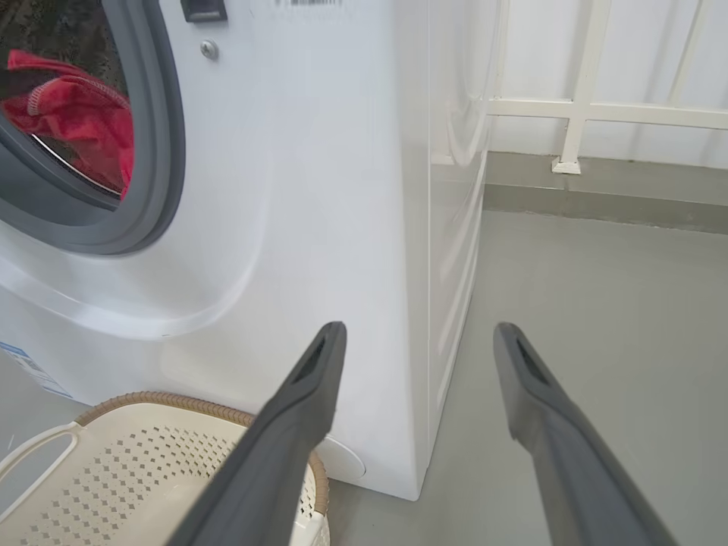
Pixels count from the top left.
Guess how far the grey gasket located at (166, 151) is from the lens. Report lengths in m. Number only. 0.22
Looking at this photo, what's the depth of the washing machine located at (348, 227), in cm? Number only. 18
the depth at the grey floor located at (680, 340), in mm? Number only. 505
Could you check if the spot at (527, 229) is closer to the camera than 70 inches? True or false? True
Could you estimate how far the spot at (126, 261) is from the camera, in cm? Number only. 31
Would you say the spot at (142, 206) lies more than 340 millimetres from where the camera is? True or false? False
